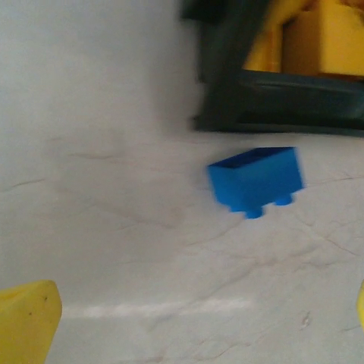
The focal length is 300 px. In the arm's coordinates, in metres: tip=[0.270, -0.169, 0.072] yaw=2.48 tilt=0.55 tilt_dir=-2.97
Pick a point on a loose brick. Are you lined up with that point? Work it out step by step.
Loose brick: pixel (256, 179)
Where the gripper would land: (163, 250)
Gap right in the image ≈ 0.030 m
Gap up in the image ≈ 0.035 m
Image right, in the arm's axes = (cos(yaw), sin(yaw)) = (cos(2.48), sin(2.48)) = (-0.789, 0.614)
Image up, in the arm's axes = (-sin(yaw), cos(yaw)) = (-0.614, -0.789)
Move = gap right × image right + gap up × image up = 0.030 × (-0.789, 0.614) + 0.035 × (-0.614, -0.789) = (-0.045, -0.009) m
Target = tip + move = (0.270, -0.169) + (-0.045, -0.009) = (0.225, -0.178) m
Distance to move = √((-0.045)² + (-0.009)²) = 0.046 m
Lined up (within 0.02 m)? 0.046 ≥ 0.02, so no
